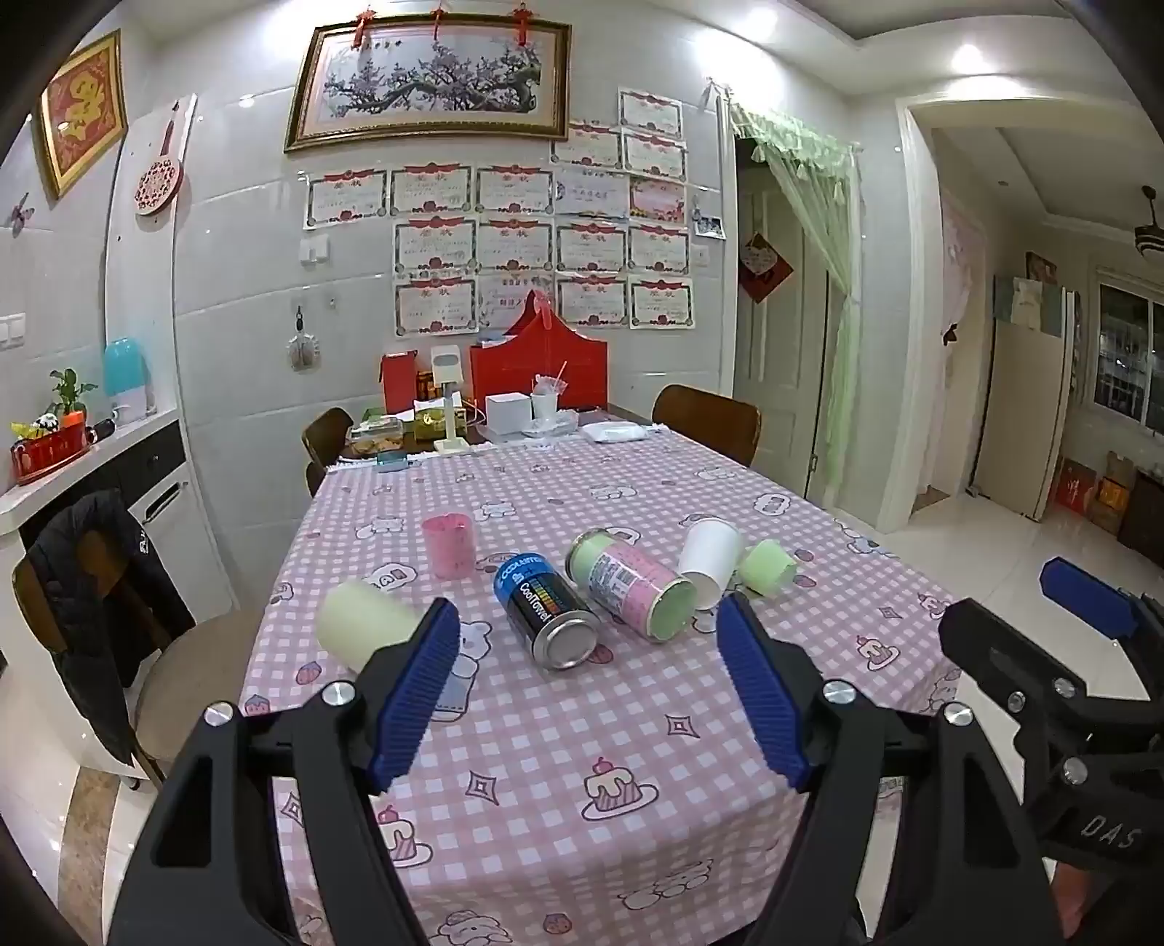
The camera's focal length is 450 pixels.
Which object lies further away from the lens, the white paper cup near [710, 559] or the pale yellow cup near [368, 624]? Answer: the white paper cup
Which object lies further away from the lens, the pink-and-green can near [630, 584] or the pink cup near [449, 544]? Answer: the pink cup
Which object lies further away from the lens, the counter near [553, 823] or the light green cup near [768, 566]? Answer: the light green cup
How much jaw opening does the dark blue can near [548, 610] require? Answer: 6.2 cm
Depth to the dark blue can near [548, 610], please. Answer: 36.0 cm
